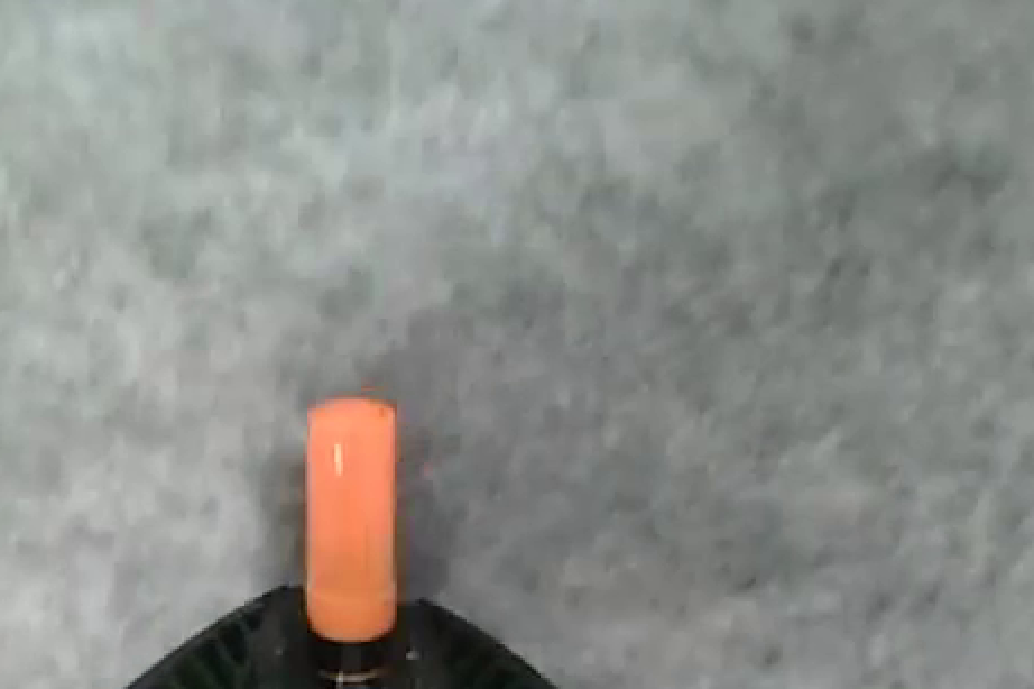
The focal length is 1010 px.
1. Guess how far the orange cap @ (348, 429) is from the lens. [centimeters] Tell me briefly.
From the lens, the orange cap @ (348, 429) is about 11.2 cm away.
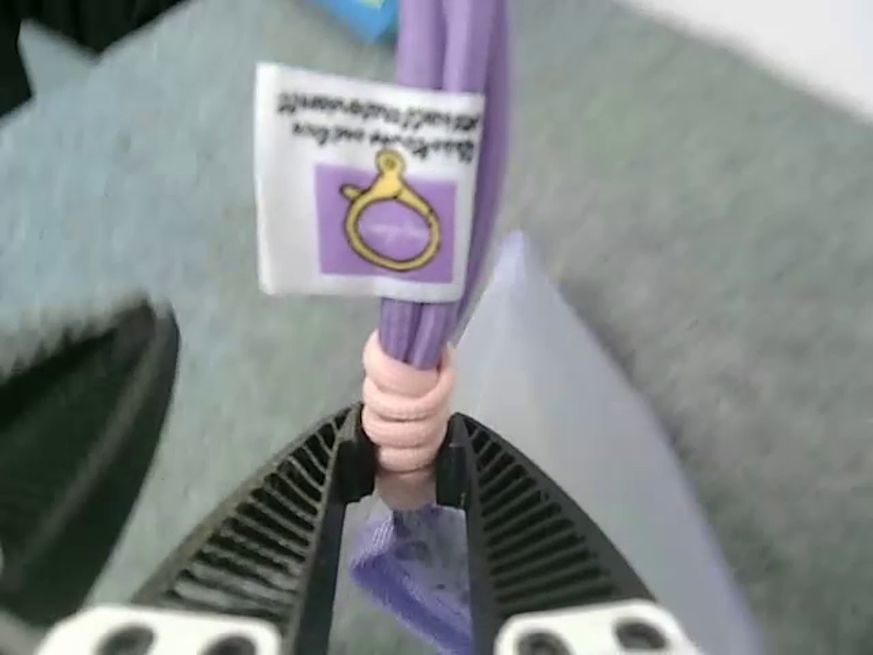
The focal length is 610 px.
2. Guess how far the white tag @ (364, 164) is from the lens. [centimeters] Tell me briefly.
From the lens, the white tag @ (364, 164) is about 8.1 cm away.
